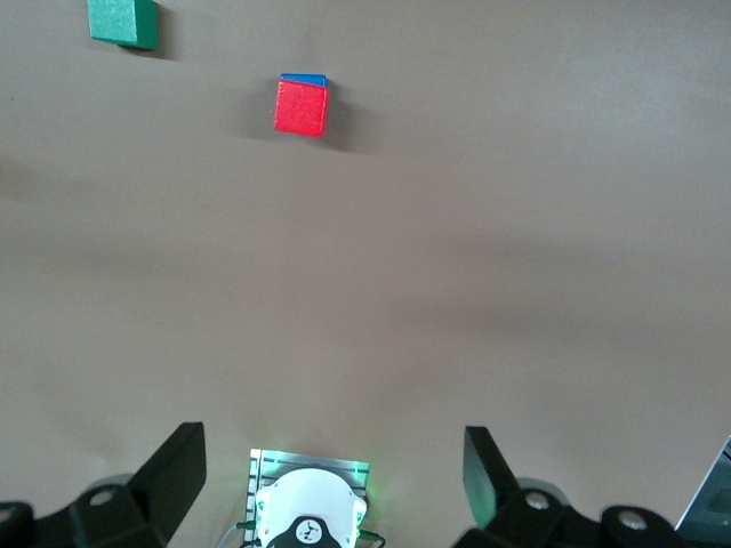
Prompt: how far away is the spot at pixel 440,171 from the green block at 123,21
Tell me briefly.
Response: Roughly 38.8 cm.

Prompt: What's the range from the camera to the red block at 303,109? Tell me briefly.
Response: The camera is 46.7 cm from the red block at 303,109.

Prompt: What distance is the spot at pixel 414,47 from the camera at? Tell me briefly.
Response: Depth: 51.5 cm.

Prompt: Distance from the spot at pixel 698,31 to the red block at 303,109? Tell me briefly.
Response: Approximately 47.1 cm.

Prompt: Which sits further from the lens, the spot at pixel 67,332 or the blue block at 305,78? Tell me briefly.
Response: The spot at pixel 67,332 lies farther out.

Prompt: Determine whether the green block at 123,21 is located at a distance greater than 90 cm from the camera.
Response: no

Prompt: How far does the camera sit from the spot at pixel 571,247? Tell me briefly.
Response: Its depth is about 60.7 cm.

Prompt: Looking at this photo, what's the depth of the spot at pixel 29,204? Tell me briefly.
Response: Looks like 57.2 cm.

